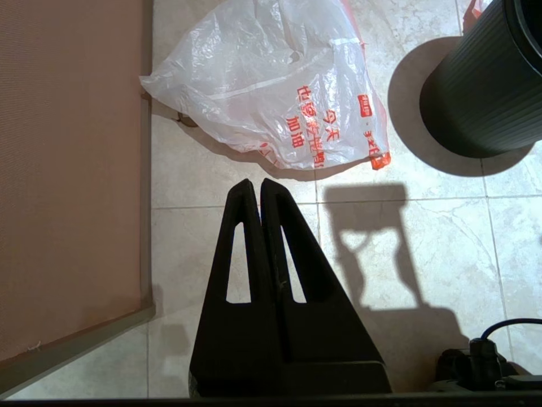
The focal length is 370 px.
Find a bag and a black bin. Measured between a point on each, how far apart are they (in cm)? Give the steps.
Bag: pixel (262, 72), depth ≈ 65.2 cm
Black bin: pixel (503, 89), depth ≈ 47.4 cm
Offset across the image ≈ 30.6 cm
Depth offset = 65.2 - 47.4 = 17.8 cm
Straight-line distance = √(offset across the image² + depth offset²) = √(30.6² + 17.8²) = 35.4 cm
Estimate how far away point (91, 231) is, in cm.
44.6
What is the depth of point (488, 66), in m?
0.476
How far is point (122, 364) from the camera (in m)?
0.632
